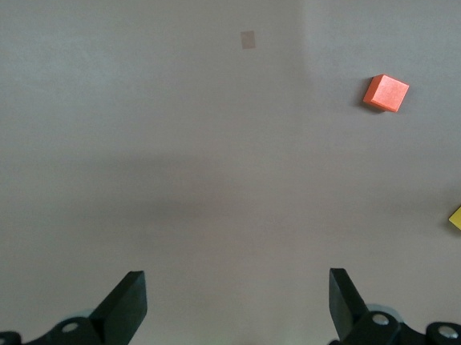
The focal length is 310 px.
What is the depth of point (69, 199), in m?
0.607
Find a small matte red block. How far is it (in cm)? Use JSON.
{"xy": [386, 94], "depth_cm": 51.9}
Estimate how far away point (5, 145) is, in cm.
58.8
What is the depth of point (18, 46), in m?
0.552
